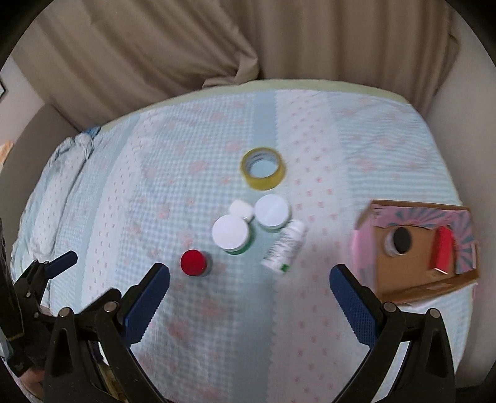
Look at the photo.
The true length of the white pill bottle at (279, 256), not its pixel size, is 10.5cm.
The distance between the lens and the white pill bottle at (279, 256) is 32.3cm.
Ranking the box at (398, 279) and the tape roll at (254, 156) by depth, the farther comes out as the tape roll.
